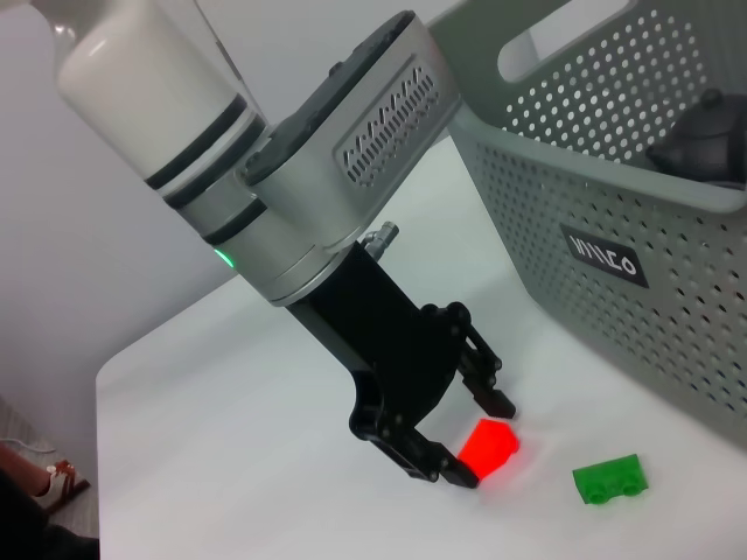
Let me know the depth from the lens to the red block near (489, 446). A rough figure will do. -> 0.39 m.
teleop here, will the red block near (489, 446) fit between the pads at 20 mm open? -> No.
